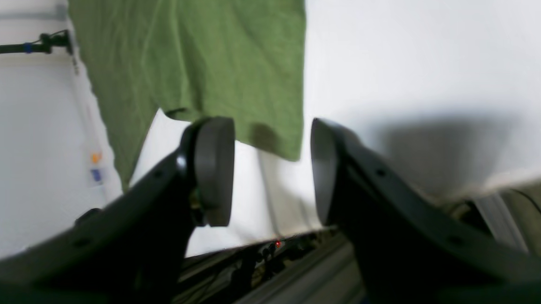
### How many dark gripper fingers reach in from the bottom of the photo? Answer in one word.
Two

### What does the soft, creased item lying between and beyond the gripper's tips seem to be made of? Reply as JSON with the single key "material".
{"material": "fabric"}

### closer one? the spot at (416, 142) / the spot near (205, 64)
The spot at (416, 142).

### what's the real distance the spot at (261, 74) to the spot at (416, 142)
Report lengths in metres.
0.079 m.

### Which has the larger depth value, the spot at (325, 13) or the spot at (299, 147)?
The spot at (299, 147).

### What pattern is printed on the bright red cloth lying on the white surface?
The cloth on the white surface isn't bright red; it's a plain, dull grey-green.

